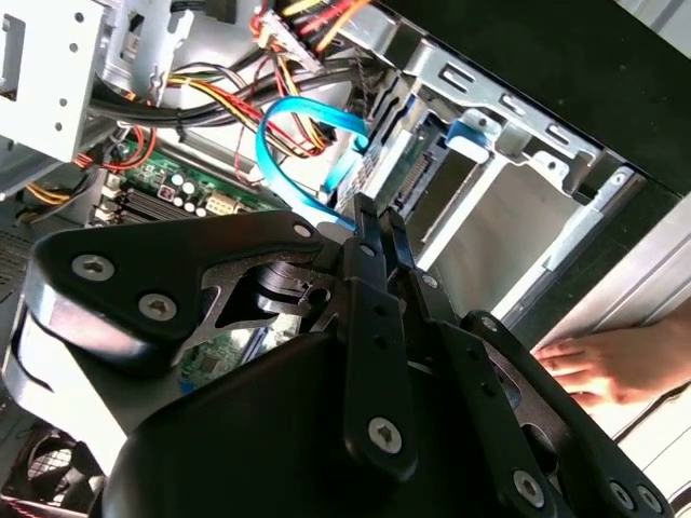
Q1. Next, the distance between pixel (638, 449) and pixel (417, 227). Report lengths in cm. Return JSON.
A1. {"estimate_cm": 50.3}

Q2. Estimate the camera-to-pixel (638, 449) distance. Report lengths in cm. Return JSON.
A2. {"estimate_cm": 50.1}

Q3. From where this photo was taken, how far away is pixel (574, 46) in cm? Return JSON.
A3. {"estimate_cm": 13.7}

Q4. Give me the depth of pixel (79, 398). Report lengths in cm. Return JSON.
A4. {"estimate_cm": 6.8}

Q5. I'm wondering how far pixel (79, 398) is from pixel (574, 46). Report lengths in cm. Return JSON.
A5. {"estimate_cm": 16.4}

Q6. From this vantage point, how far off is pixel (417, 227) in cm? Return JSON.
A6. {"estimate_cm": 19.4}

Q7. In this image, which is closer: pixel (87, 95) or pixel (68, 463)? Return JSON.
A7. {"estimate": "pixel (87, 95)"}

